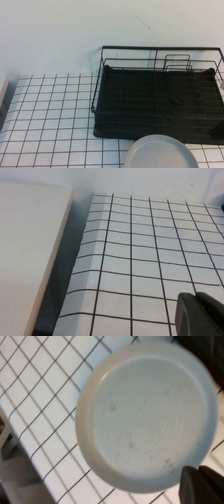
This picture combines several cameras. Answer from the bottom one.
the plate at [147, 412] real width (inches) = 8
